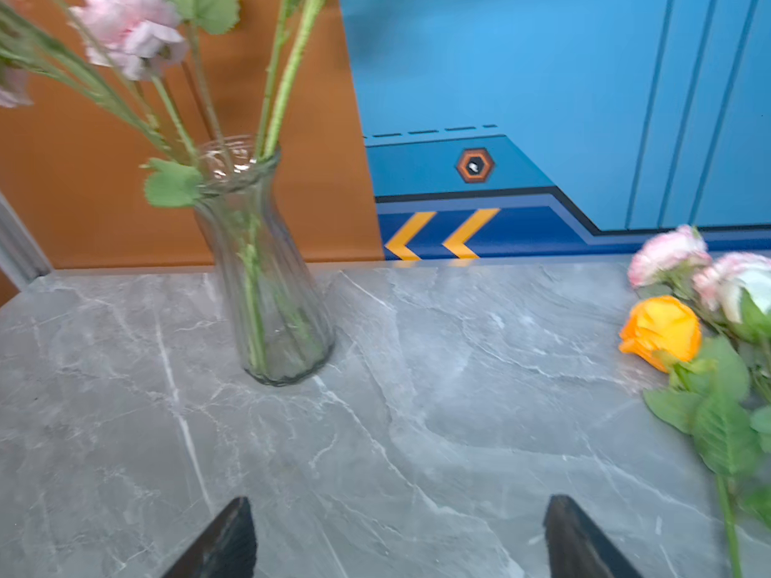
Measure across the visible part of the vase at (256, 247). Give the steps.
Physical size ~ 22.0 cm
Opposite edges: (225, 144), (297, 380)
Size in the image = sqrt((297 - 225)**2 + (380 - 144)**2) = 247 px
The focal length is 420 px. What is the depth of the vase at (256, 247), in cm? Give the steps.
Depth = focal length * physical size / size in the image = 420 * 22.0 / 247 = 37.4 cm
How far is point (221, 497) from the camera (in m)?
0.35
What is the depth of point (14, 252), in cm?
69.3
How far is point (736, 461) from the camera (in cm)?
29.7
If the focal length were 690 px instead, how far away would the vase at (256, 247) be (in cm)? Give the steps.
Depth = focal length * physical size / size in the image = 690 * 22.0 / 247 = 61.5 cm
